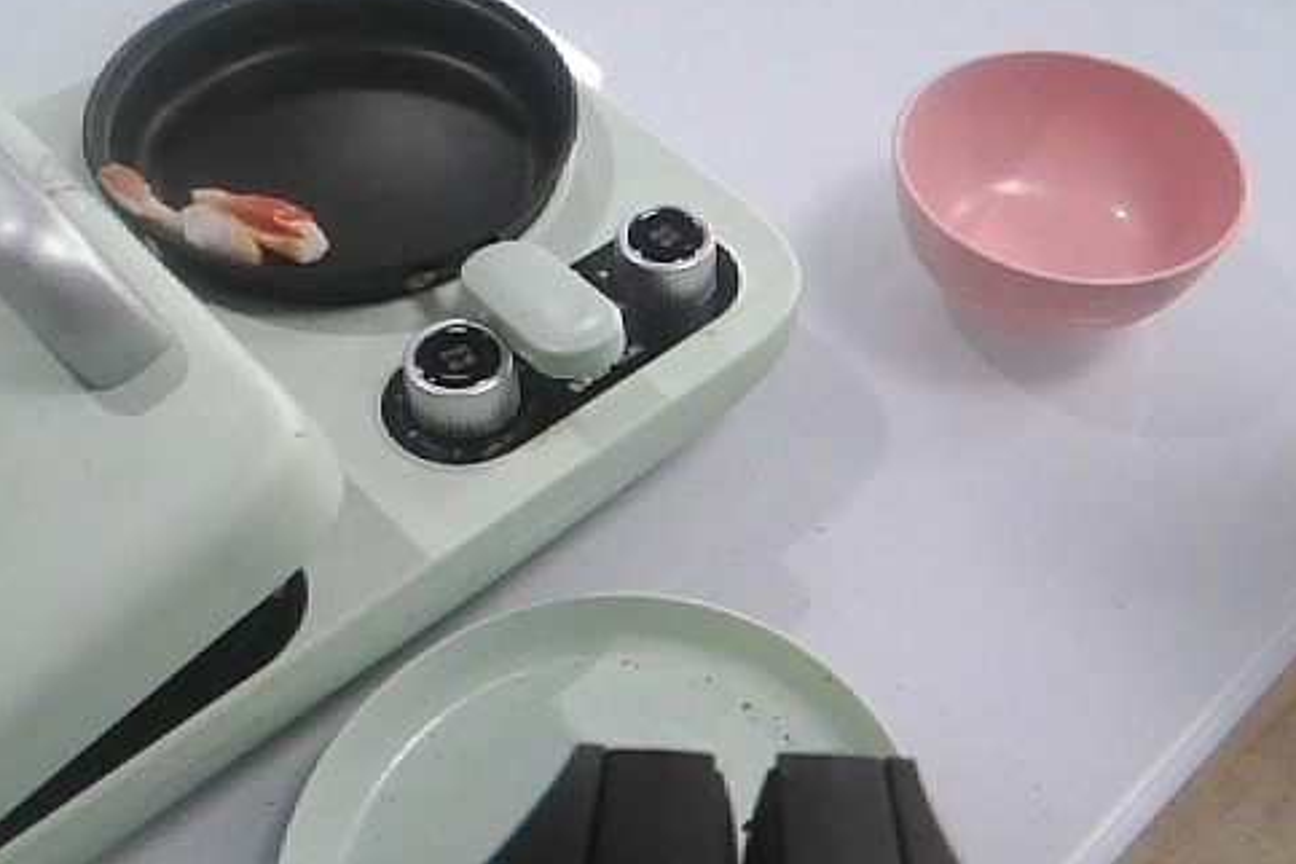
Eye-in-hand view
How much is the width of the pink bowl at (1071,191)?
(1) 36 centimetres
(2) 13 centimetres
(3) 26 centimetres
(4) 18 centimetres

2

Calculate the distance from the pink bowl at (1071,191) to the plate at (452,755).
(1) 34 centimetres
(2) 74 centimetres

1

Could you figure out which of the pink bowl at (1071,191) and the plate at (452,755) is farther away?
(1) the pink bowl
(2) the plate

1

